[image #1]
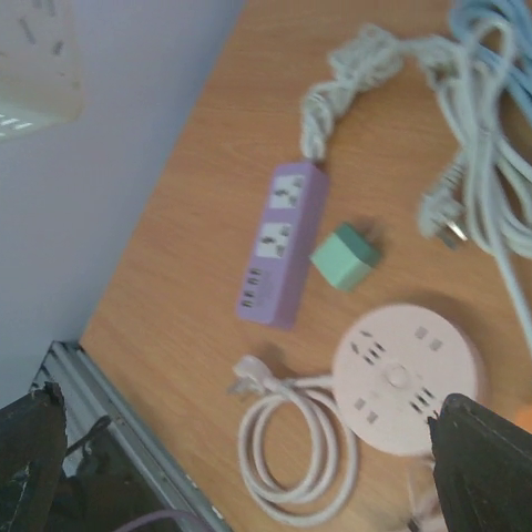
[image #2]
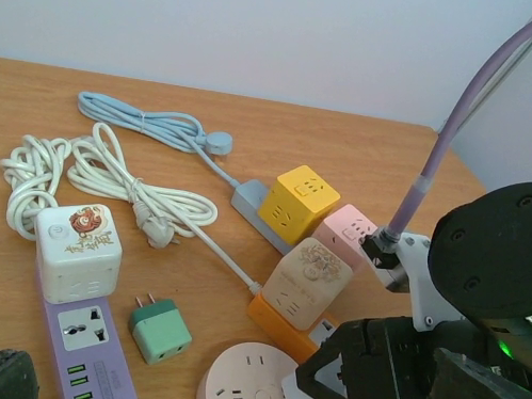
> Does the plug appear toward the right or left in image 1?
right
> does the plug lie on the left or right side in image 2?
left
